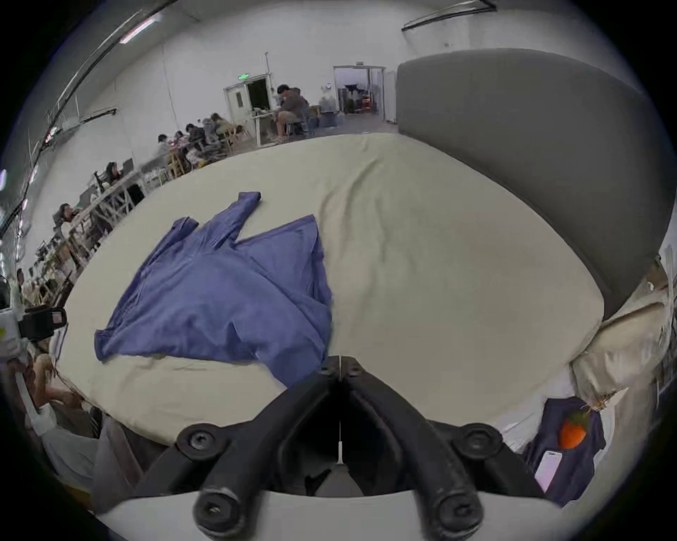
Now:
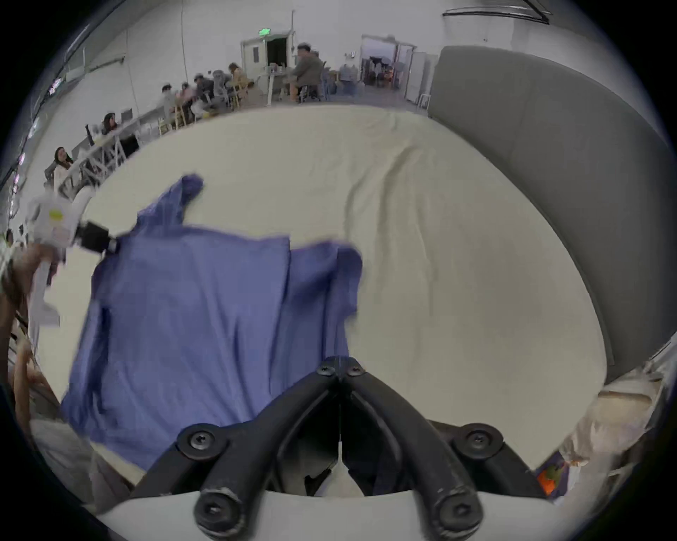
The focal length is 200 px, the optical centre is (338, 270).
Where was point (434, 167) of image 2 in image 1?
[395, 171]
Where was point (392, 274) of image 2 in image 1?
[356, 240]
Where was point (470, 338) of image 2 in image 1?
[422, 272]
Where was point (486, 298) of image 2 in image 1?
[435, 247]
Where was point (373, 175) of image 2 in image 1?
[344, 186]
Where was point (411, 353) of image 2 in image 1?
[372, 283]
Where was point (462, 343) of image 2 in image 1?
[415, 275]
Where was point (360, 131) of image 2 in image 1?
[335, 156]
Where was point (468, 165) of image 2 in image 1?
[428, 164]
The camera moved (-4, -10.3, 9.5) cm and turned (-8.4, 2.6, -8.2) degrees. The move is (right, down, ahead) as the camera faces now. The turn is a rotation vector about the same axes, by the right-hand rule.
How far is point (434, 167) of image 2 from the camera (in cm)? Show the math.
In image 1: (395, 171)
Lens distortion: too large to triangulate
Depth by eye ~ 42.7 cm
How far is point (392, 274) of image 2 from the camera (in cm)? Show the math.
In image 1: (356, 240)
Lens distortion: small
With the camera's turn undone = (356, 240) rotated by (8.4, -2.6, 8.2) degrees = (354, 212)
Shift in y = 212 - 274 = -62 px
Pixels from centre = 212 - 270 = -58 px
Depth = (focal length * move down - pixels from centre * move ahead) / shift = (200 * (-10.3) - (-58) * 9.5) / (-62) = (-2060 - (-551)) / (-62) = -1509 / (-62) = 24.3 cm
